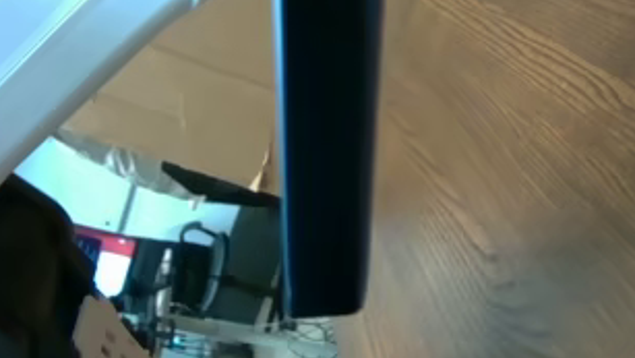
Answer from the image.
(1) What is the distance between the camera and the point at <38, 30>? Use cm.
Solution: 24.4 cm.
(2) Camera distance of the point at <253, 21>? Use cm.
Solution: 88.2 cm.
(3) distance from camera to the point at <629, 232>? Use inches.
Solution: 15.1 in.
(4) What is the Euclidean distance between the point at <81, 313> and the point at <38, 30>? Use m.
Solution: 0.169 m.
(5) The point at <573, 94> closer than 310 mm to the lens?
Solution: No.
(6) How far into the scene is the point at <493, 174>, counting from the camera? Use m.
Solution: 0.560 m.
